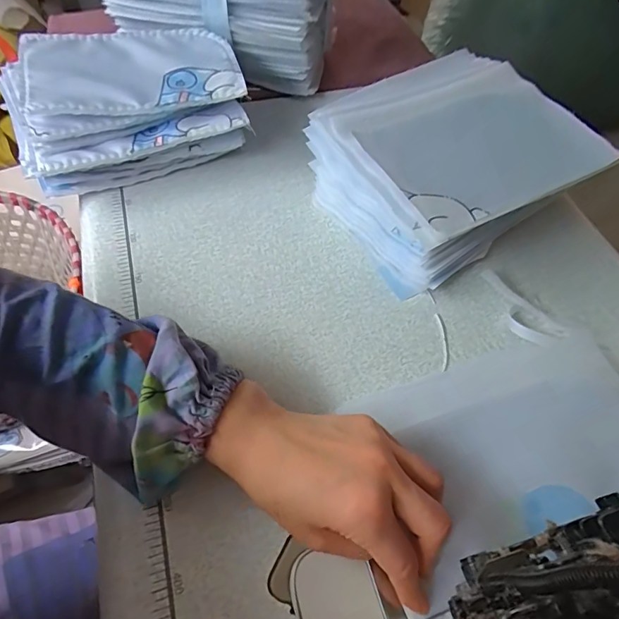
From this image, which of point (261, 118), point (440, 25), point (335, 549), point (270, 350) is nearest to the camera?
point (335, 549)

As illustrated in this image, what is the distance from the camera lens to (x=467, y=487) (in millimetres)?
300

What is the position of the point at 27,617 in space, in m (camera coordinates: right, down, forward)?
(-0.254, 0.279, 0.386)

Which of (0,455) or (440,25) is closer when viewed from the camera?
(0,455)

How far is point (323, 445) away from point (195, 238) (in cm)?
25.4

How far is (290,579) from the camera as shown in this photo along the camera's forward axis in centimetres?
27.5

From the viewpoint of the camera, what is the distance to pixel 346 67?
60.3 cm

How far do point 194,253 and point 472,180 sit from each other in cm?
29.4

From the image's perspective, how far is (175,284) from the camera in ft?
1.315

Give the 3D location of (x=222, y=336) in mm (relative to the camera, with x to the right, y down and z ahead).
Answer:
(-74, 23, 370)

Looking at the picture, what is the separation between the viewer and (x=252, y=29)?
0.496m

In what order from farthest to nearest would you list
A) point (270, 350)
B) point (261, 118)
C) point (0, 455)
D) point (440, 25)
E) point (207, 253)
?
point (440, 25)
point (0, 455)
point (261, 118)
point (207, 253)
point (270, 350)

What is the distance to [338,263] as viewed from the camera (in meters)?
0.422

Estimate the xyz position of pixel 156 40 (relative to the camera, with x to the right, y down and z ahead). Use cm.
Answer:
(-16.8, -29.5, 49.3)

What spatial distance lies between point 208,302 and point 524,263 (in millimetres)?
304

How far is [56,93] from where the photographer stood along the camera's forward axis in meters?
0.422

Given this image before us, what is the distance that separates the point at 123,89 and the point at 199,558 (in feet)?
1.435

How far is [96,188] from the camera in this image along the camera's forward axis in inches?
17.96

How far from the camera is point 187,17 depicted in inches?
19.64

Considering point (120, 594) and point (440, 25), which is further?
point (440, 25)

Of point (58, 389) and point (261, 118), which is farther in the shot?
point (261, 118)

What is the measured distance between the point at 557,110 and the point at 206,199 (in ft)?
1.181

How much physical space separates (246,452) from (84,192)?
0.342m
